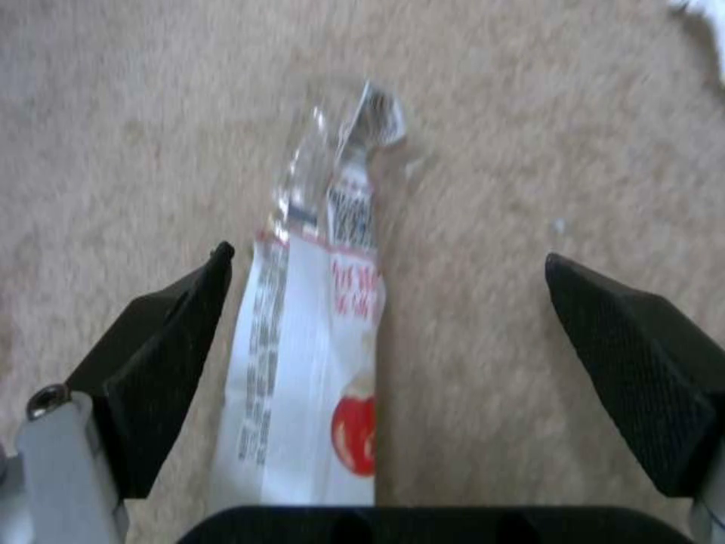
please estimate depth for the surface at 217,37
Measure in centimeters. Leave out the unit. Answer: 17.2
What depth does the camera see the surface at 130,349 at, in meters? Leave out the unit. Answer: 0.077
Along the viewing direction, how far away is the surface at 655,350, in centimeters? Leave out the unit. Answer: 7.9
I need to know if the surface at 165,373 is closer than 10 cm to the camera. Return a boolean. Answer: true
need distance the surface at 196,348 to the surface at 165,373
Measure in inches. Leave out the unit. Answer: 0.7
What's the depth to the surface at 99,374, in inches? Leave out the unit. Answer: 2.8
